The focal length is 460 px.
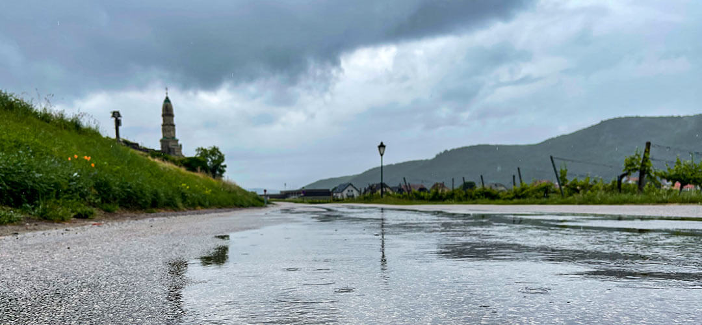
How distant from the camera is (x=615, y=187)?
19359mm

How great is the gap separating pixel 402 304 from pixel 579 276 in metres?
1.21

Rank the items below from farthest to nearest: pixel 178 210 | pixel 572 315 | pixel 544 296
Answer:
pixel 178 210 → pixel 544 296 → pixel 572 315

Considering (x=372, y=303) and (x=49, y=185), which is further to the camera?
(x=49, y=185)

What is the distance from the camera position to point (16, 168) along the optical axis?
323 inches

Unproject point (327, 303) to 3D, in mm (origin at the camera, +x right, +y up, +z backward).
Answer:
(-100, -611, -2010)

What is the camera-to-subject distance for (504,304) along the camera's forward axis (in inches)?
75.7

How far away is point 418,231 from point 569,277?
3.61 metres

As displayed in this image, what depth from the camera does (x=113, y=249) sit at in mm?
4172

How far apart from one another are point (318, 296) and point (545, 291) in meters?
1.06

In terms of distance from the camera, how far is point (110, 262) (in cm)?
334

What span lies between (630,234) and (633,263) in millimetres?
2359

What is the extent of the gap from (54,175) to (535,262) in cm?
929

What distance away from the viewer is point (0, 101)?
15.1 m

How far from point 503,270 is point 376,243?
77.2 inches

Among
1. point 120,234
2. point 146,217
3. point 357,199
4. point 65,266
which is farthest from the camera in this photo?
point 357,199

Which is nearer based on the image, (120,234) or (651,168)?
(120,234)

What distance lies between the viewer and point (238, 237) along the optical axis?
18.3 feet

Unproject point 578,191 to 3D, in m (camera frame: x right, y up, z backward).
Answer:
(10.44, -1.33, -21.28)

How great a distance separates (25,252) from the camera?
12.9 ft

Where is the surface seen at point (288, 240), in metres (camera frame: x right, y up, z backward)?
(-0.70, -0.87, -5.17)

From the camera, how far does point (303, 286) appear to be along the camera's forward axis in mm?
2391

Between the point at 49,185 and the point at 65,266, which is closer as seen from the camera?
the point at 65,266
